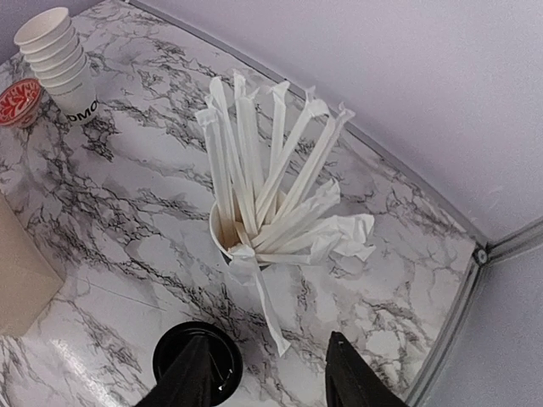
the lid at pixel (225, 356) relative to gripper: Left by 38 millimetres, down by 158 millimetres, forward by 102 millimetres
forward reach from the gripper tips to the brown cardboard cup carrier: 127 millimetres
side shift to align with the brown cardboard cup carrier: Left by 271 millimetres
